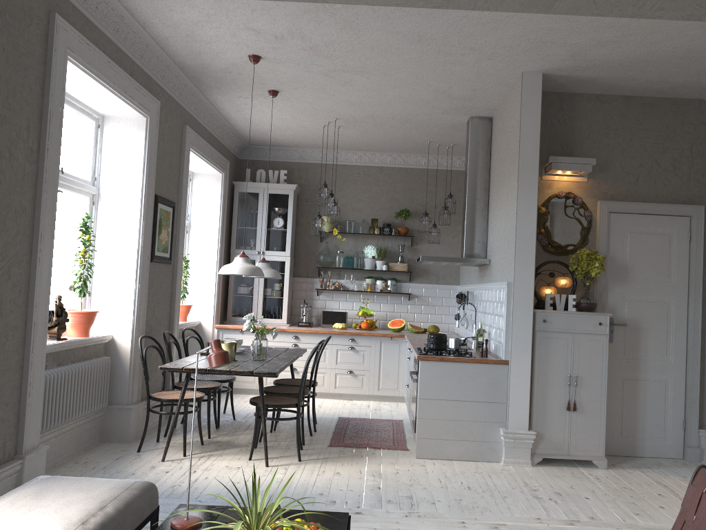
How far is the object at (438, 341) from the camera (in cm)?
538.6
